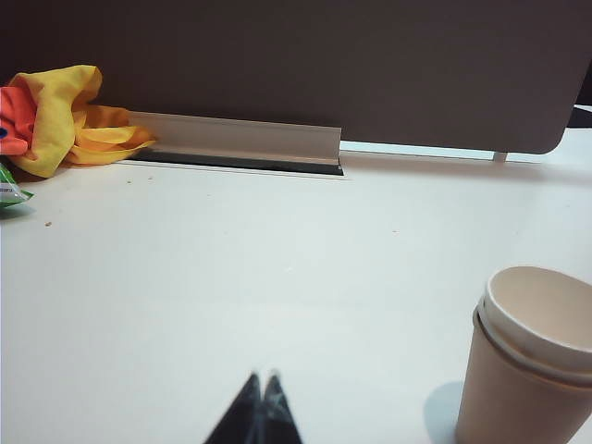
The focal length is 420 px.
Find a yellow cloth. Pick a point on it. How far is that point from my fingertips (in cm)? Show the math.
Where the fingertips would meet: at (262, 391), depth ≈ 9.5 cm
Yellow cloth: at (75, 131), depth ≈ 62.1 cm
Forward = object depth - fingertip depth = 62.1 - 9.5 = 52.6 cm
Right of the fingertips ≈ -32.7 cm
Down from the fingertips ≈ -17.2 cm
Total distance = √(forward² + right² + down²) = √(52.6² + (-32.7)² + (-17.2)²) = 64.3 cm
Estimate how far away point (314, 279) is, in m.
0.414
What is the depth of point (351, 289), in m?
0.402
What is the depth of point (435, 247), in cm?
49.0
